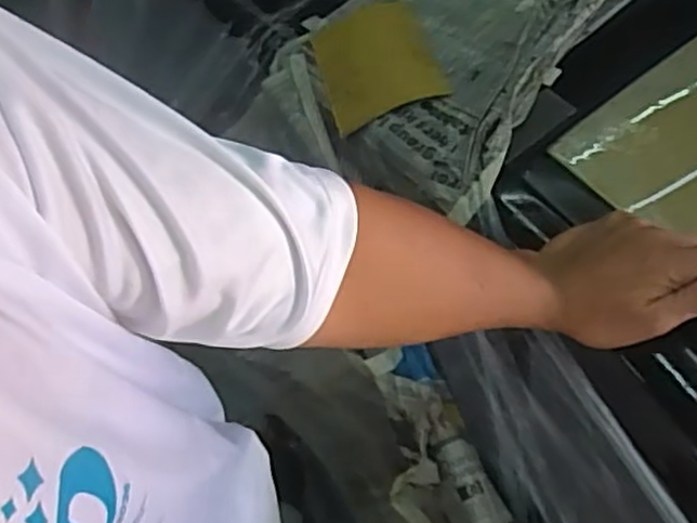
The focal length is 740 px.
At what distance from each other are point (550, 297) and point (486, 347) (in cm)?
14.7

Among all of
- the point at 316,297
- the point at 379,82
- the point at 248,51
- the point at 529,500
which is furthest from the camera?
the point at 248,51

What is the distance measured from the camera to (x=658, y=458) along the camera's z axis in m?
0.51

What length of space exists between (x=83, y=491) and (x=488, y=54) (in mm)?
520

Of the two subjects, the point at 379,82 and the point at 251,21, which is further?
the point at 251,21

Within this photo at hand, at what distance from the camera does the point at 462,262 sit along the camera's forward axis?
0.42m

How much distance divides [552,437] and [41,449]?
0.43 meters

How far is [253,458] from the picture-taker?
1.662 ft

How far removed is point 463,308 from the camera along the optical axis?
0.42 metres

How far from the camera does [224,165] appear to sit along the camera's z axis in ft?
1.00

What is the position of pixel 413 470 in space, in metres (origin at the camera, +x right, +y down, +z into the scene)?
(0.064, 0.203, 0.728)

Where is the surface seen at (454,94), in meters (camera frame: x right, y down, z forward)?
(0.092, -0.145, 0.643)

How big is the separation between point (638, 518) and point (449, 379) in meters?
0.19

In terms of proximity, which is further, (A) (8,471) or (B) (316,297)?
(B) (316,297)

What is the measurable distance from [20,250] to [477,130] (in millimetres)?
444

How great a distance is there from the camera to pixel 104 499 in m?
0.28

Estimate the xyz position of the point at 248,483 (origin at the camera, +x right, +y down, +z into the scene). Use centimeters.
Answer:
(-6.6, 14.5, 48.9)

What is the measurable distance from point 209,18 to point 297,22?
0.438 feet

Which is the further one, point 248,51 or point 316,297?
point 248,51

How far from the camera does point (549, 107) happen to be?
615 millimetres

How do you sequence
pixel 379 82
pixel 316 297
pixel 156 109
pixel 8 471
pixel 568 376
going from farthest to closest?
pixel 379 82 → pixel 568 376 → pixel 316 297 → pixel 156 109 → pixel 8 471

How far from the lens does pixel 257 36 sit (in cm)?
78.6

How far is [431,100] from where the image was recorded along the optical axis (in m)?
0.65
